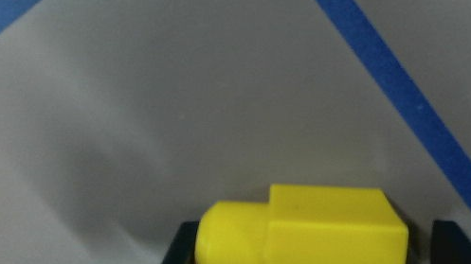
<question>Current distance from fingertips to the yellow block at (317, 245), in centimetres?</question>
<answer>Approx. 4.3 cm</answer>
